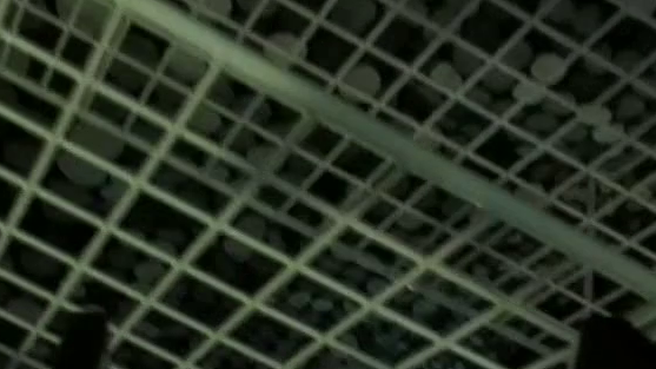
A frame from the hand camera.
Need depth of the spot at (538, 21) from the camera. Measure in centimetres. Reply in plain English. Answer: The spot at (538, 21) is at a depth of 19.7 cm.
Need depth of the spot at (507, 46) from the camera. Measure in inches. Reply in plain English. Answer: From where the picture was taken, the spot at (507, 46) is about 8.0 in away.
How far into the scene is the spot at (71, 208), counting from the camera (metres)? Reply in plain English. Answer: The spot at (71, 208) has a depth from the camera of 0.254 m.
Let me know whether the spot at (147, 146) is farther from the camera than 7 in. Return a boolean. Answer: True
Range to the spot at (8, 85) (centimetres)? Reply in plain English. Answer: The camera sees the spot at (8, 85) at a depth of 23.2 cm.
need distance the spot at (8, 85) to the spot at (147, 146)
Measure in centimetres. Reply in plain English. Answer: Measured point to point, the spot at (8, 85) and the spot at (147, 146) are 4.3 cm apart.
